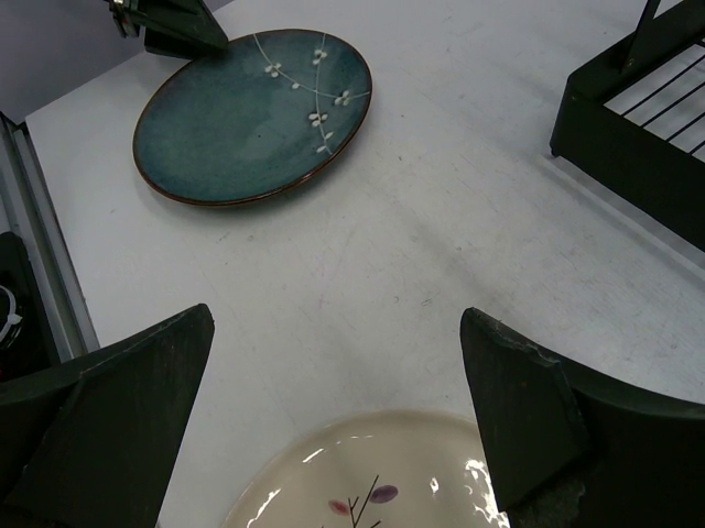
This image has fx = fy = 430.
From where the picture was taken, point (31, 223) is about 390 mm away.
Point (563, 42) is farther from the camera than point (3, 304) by 62 mm.
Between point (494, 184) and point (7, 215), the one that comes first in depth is point (494, 184).
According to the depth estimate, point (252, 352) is 285 mm from the camera.
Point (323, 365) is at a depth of 272 mm.
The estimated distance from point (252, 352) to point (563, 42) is 365 mm.
